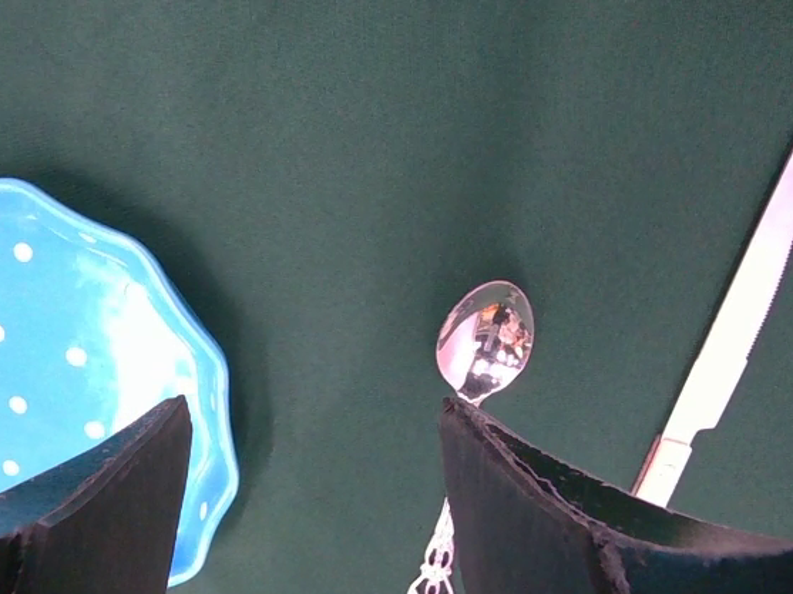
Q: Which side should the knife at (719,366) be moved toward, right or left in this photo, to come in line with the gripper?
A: Left.
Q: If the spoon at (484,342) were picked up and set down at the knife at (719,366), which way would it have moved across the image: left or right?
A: Right.
